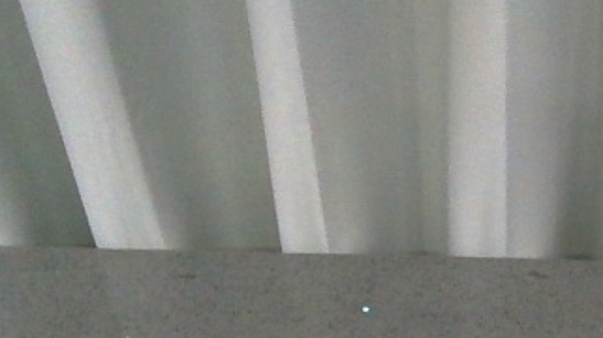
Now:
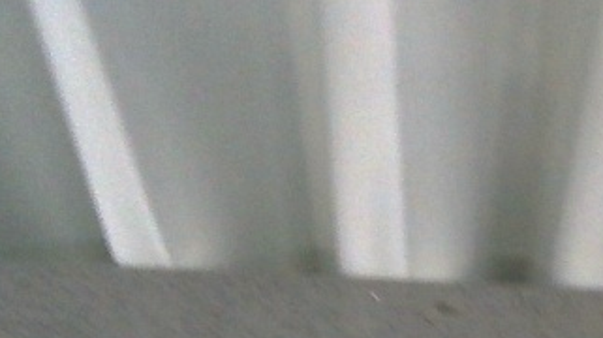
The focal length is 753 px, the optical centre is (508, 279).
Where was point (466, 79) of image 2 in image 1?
[552, 98]
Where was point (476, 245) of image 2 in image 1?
[556, 229]
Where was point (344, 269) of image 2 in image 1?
[457, 252]
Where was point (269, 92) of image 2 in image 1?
[404, 119]
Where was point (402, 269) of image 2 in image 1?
[502, 250]
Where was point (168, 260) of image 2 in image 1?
[326, 246]
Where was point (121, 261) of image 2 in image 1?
[289, 249]
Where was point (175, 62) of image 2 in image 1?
[347, 94]
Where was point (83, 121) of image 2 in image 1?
[282, 137]
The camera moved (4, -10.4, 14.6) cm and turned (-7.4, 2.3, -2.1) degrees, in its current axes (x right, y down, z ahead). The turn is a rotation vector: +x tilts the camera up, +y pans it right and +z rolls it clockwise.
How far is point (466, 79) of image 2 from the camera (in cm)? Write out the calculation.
Match in image 1: (552, 98)
Lens distortion: small
Corrected for the turn = (552, 98) rotated by (7.4, -2.3, 2.1) degrees = (532, -7)
Disparity in y = -7 - 79 = -86 px
Pixels from centre = -7 - 279 = -286 px
Depth = (focal length · move down - pixels from centre · move ahead) / disparity = (753 · (-10.4) - (-286) · 14.6) / (-86) = (-7831.2 - (-4175.6)) / (-86) = -3655.6 / (-86) = 42.5 cm
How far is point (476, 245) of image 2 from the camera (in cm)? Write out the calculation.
Match in image 1: (556, 229)
Lens distortion: small
Corrected for the turn = (556, 229) rotated by (7.4, -2.3, 2.1) degrees = (530, 131)
Disparity in y = 131 - 245 = -114 px
Pixels from centre = 131 - 279 = -148 px
Depth = (focal length · move down - pixels from centre · move ahead) / disparity = (753 · (-10.4) - (-148) · 14.6) / (-114) = (-7831.2 - (-2160.8)) / (-114) = -5670.4 / (-114) = 49.7 cm
